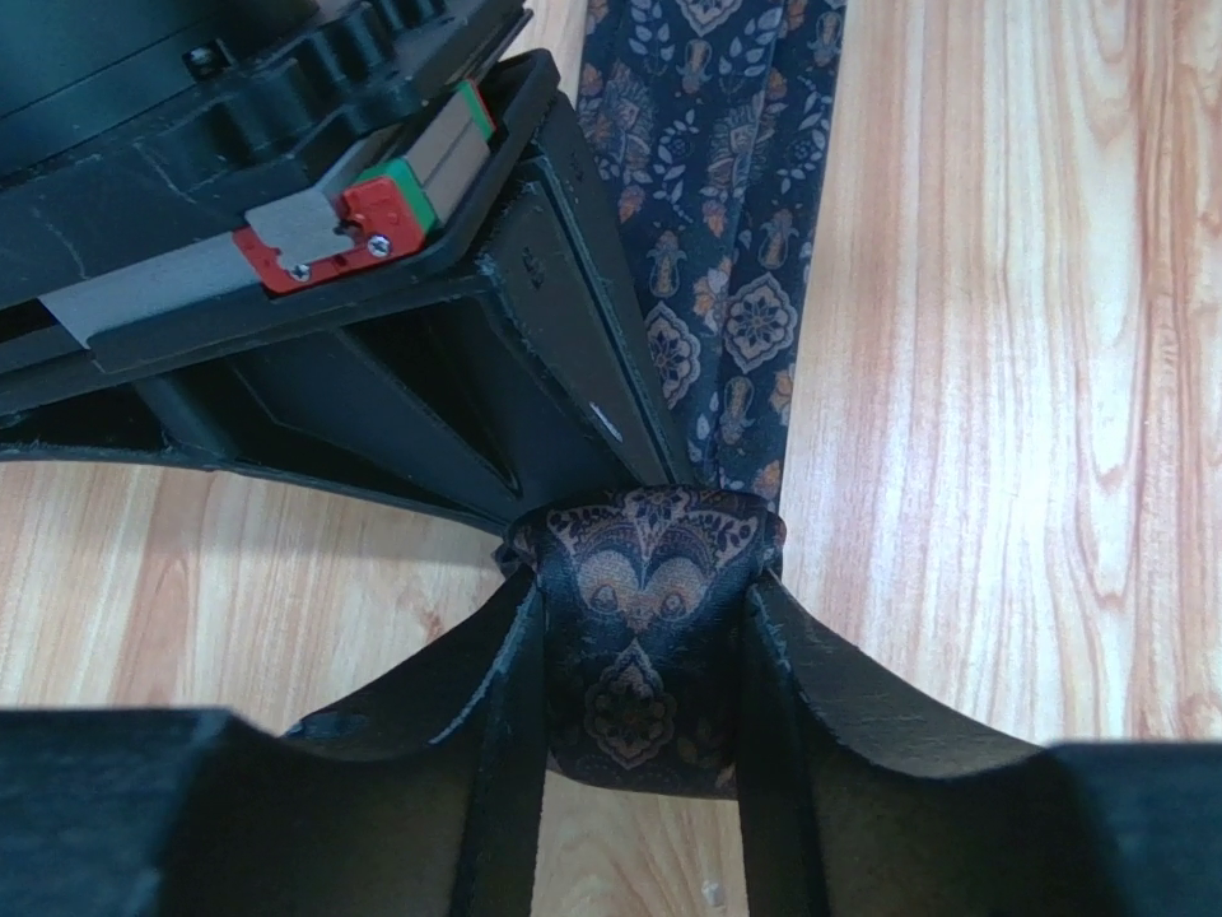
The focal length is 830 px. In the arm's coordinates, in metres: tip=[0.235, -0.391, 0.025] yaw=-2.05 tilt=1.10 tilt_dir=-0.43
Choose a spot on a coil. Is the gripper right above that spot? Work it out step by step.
Coil: pixel (644, 573)
Where the gripper would land: (644, 571)
Error right in the image ≈ 0.002 m
Error up in the image ≈ -0.002 m
Image right, in the arm's axes = (cos(yaw), sin(yaw)) = (cos(-2.05), sin(-2.05)) = (-0.461, -0.887)
Image up, in the arm's axes = (-sin(yaw), cos(yaw)) = (0.887, -0.461)
Move = error right × image right + error up × image up = 0.002 × (-0.461, -0.887) + (-0.002) × (0.887, -0.461) = (-0.003, -0.001) m
New position = tip + move = (0.235, -0.391) + (-0.003, -0.001) = (0.232, -0.392) m
Distance to move = √((-0.003)² + (-0.001)²) = 0.003 m
Lined up (within 0.02 m)? 0.003 < 0.02, so yes
